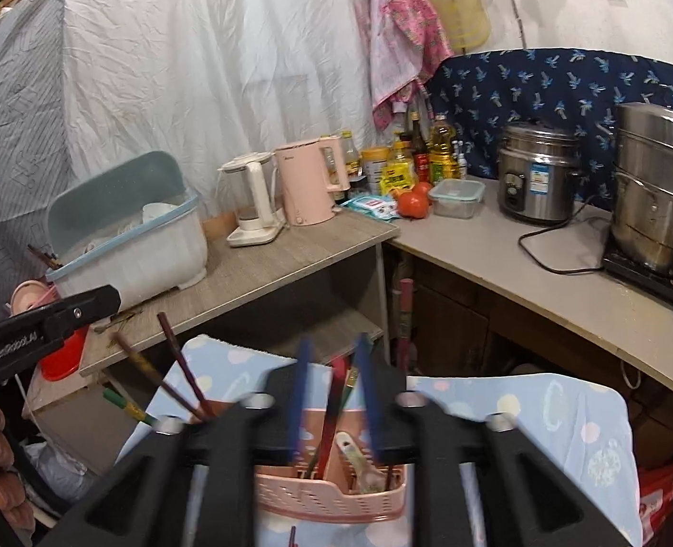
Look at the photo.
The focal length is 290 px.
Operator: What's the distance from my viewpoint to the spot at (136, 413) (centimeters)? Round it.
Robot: 17 cm.
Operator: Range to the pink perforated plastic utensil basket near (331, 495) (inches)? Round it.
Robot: 7 in.
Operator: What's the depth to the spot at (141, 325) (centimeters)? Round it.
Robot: 52 cm.
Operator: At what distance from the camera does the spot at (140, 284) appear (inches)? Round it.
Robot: 21 in.
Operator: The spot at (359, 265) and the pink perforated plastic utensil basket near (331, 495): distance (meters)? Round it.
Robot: 0.73 m.
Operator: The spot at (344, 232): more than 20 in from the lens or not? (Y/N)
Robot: Y.
